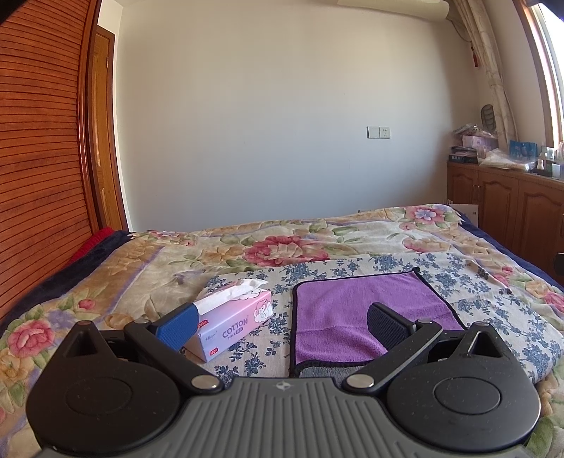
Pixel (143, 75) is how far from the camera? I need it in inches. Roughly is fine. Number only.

58

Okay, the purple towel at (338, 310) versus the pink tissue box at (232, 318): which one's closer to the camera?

pink tissue box

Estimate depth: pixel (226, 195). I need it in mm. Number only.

1807

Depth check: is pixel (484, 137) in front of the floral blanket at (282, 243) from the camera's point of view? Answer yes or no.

no

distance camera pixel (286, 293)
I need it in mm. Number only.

547

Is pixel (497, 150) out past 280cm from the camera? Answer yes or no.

no

